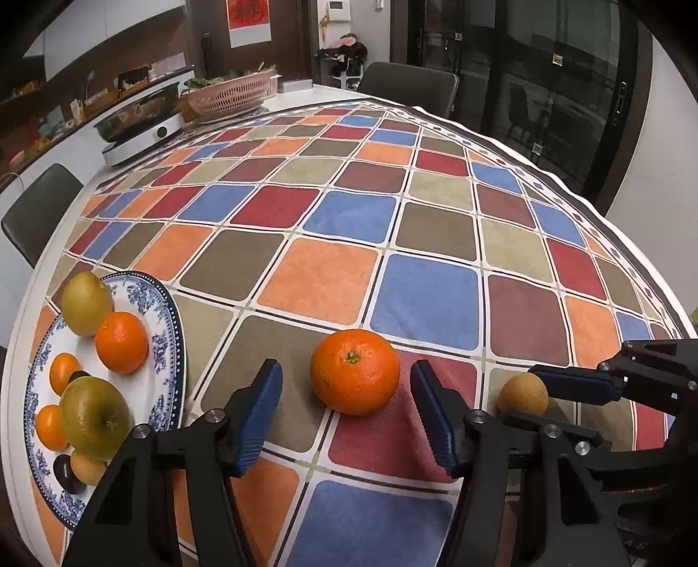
Moving sideways, through which edge could the pink basket at (230, 90) leave the frame after the shorter trip: right or left?

Left

If one sentence says the blue-and-white plate at (171, 331) is not left of centre and another says the blue-and-white plate at (171, 331) is not right of centre, which sentence is wrong, the first or the second?

The first

